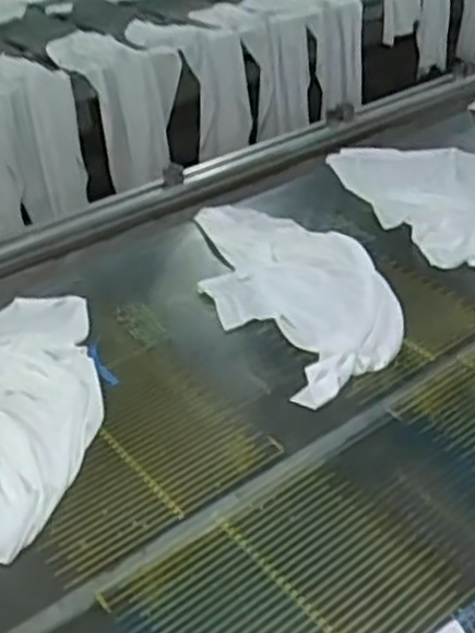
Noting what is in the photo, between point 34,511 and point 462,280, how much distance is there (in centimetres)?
68.9

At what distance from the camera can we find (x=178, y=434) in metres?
0.956

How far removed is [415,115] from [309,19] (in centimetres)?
61.6

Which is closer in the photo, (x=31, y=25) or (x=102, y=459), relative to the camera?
(x=102, y=459)

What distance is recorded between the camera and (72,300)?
119.0cm

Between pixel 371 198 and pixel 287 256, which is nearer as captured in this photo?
pixel 287 256

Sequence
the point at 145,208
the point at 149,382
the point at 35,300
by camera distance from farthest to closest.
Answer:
the point at 145,208 → the point at 35,300 → the point at 149,382

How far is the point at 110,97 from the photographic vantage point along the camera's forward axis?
204.7cm

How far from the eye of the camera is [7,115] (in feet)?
6.118

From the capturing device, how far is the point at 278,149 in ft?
4.970

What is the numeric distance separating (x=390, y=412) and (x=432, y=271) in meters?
0.325

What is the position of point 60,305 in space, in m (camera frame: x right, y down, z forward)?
(-0.256, -0.016, 1.187)

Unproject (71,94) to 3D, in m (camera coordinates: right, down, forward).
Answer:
(-0.399, -0.536, 1.959)

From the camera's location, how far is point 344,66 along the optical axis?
2485 mm

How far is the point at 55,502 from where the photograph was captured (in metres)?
0.877

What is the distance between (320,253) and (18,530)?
613 millimetres

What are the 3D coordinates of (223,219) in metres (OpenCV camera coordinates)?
(-0.023, -0.163, 1.344)

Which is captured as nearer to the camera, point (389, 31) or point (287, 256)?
point (287, 256)

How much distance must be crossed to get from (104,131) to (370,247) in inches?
43.18

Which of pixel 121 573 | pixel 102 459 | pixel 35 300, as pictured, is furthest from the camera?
pixel 35 300

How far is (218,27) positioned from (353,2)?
1.516 feet

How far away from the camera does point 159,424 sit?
973 millimetres

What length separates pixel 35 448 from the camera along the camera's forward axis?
0.939m
